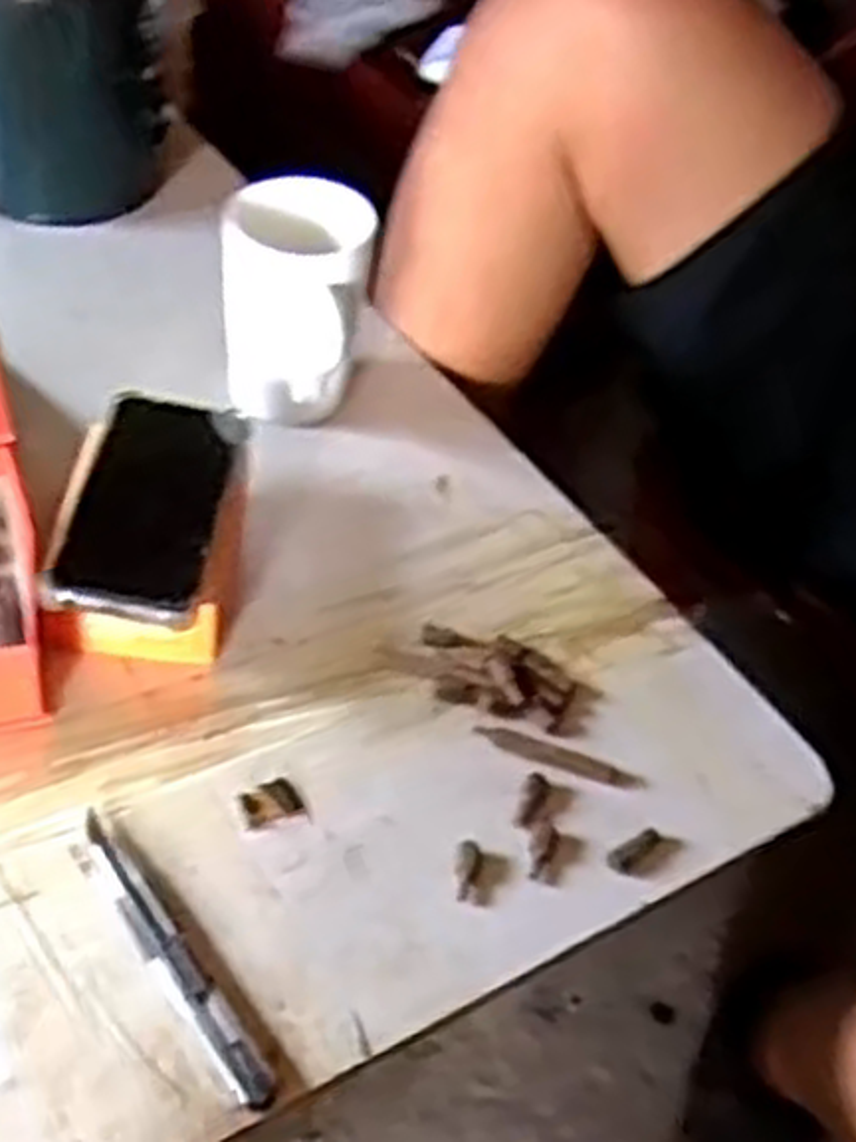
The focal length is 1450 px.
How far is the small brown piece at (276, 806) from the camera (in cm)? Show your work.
Edge pixels: (239, 813), (301, 794)
Real size across the view ~ 3.0 cm
Apparent size = sqrt((301 - 239)**2 + (813 - 794)**2) = 65 px
Depth = focal length * real size / apparent size = 1450 * 3.0 / 65 = 66.9 cm
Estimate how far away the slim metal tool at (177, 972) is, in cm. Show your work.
Edge pixels: (84, 816), (268, 1107)
Real size across the view ~ 14.6 cm
Apparent size = sqrt((268 - 84)**2 + (1107 - 816)**2) = 344 px
Depth = focal length * real size / apparent size = 1450 * 14.6 / 344 = 61.5 cm
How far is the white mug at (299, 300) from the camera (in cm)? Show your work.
Edge pixels: (307, 176), (265, 423)
Real size across the view ~ 14.5 cm
Apparent size = sqrt((307 - 265)**2 + (423 - 176)**2) = 251 px
Depth = focal length * real size / apparent size = 1450 * 14.5 / 251 = 83.8 cm
